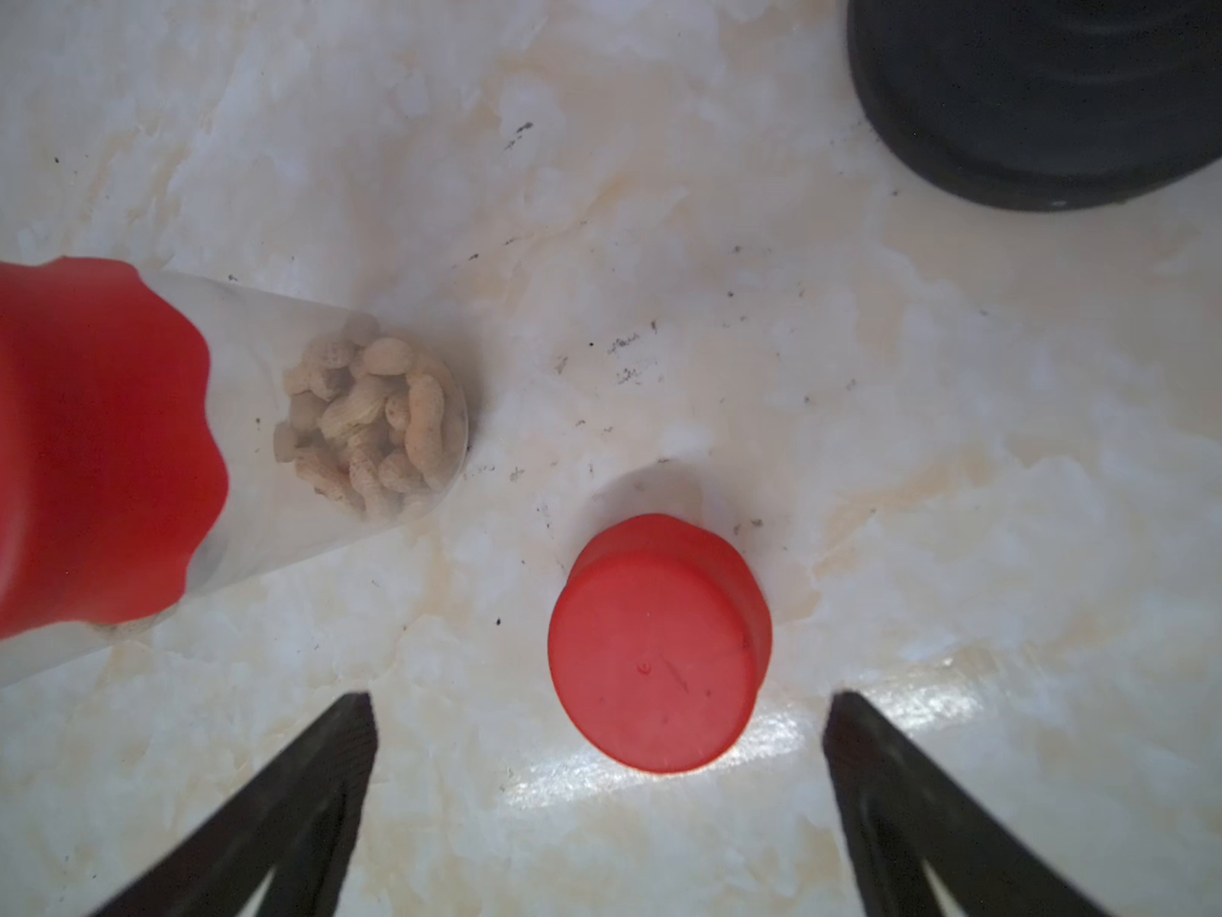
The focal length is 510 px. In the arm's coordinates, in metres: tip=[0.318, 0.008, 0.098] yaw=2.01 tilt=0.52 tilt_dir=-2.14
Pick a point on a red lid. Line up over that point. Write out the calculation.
Red lid: at (658, 625)
Spot straight below the gripper: (657, 623)
Offset right in the image ≈ 0.000 m
Offset up in the image ≈ 0.000 m
Image right, in the arm's axes = (cos(yaw), sin(yaw)) = (cos(2.01), sin(2.01)) = (-0.425, 0.905)
Image up, in the arm's axes = (-sin(yaw), cos(yaw)) = (-0.905, -0.425)
Move = offset right * image right + offset up * image up = 0.000 * (-0.425, 0.905) + 0.000 * (-0.905, -0.425) = (0.000, 0.000) m
Goal = tip + move = (0.318, 0.008) + (0.000, 0.000) = (0.318, 0.008) m
Length of the move = sqrt(0.000^2 + 0.000^2) = 0.000 m
Lined up before moving (within 0.02 m)? 0.000 < 0.02, so yes
